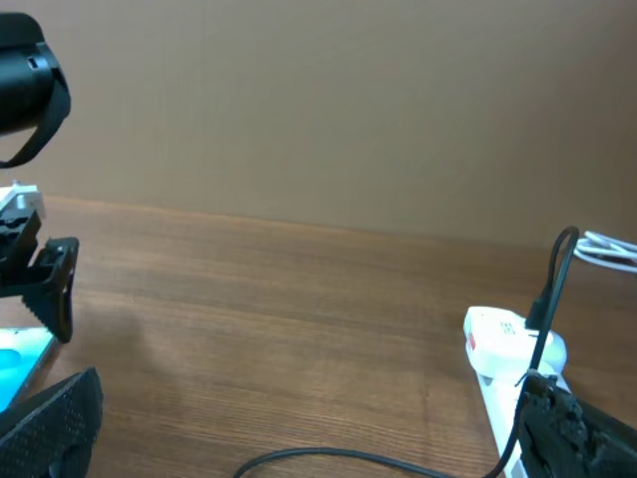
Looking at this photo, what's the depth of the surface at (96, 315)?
approximately 40.9 cm

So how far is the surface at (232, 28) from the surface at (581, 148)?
approximately 47.5 cm

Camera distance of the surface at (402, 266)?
approximately 54.7 cm

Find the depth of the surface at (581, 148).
approximately 56.2 cm

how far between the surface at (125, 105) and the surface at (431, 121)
approximately 42.2 cm

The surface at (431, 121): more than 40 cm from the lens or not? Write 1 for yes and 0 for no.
1

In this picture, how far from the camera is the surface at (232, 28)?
approximately 54.0 cm

